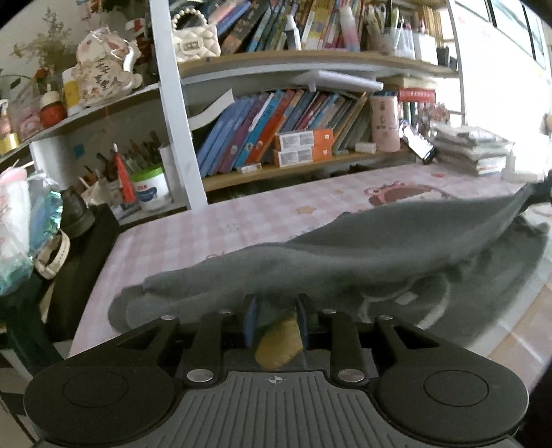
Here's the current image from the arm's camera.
**Question:** Can you tell how far the bookshelf at 296,169 is from the camera?
[1] 104.5 cm
[2] 61.2 cm
**Answer:** 2

**Question:** What distance is the point at 405,356 from the camera at?
[1] 2.9 cm
[2] 6.3 cm
**Answer:** 2

**Question:** Depth-wise, the point at 387,64 or the black box at 79,261: which comes first?
[1] the black box at 79,261
[2] the point at 387,64
**Answer:** 1

**Question:** Please report the distance between the lens and the pink checked tablecloth at 206,234.
[1] 86.8 cm
[2] 43.7 cm
**Answer:** 2

**Question:** I need the actual distance from the pink checked tablecloth at 206,234 to the black box at 79,261, not the on-screen one.
[1] 12.0 cm
[2] 23.8 cm
**Answer:** 2

**Question:** Estimate how far from the lens the point at 173,70 is.
[1] 41.1 cm
[2] 26.3 cm
**Answer:** 1

